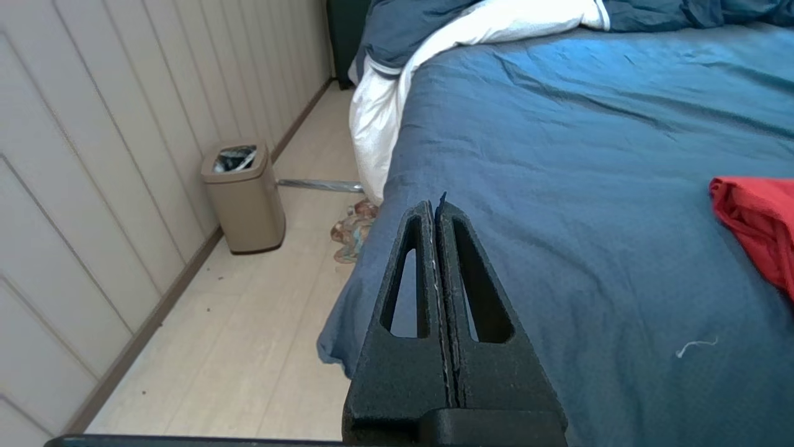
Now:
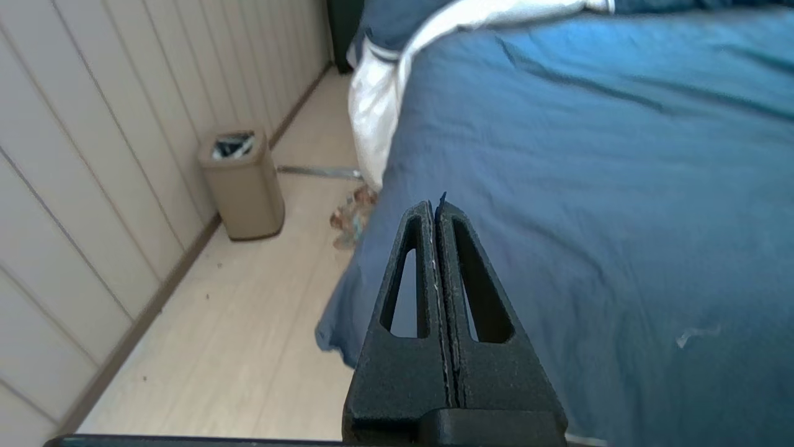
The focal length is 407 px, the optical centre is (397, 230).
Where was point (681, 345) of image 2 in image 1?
[679, 356]
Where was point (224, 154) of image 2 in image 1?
[227, 168]
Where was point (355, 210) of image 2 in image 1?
[355, 224]
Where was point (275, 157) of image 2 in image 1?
[276, 171]
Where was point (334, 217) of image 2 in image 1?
[334, 230]
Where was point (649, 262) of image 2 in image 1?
[646, 274]
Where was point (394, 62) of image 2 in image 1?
[395, 78]
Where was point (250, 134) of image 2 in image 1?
[253, 148]
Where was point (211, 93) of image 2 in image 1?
[215, 108]
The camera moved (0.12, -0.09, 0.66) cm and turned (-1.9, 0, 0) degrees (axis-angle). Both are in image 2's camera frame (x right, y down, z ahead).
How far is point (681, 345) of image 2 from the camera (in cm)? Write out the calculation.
Same point in image 1: (679, 356)
Lens distortion: small
With the camera's turn undone = (679, 356) rotated by (1.9, 0, 0) degrees = (676, 341)
Shift in x = 676 - 681 = -5 px, too small to triangulate
Depth: about 33.3 cm
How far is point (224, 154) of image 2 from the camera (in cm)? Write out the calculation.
Same point in image 1: (227, 168)
Lens distortion: small
With the camera's turn undone = (227, 168) rotated by (1.9, 0, 0) degrees = (226, 154)
Shift in x = 226 - 224 = 2 px, too small to triangulate
Depth: about 100.8 cm
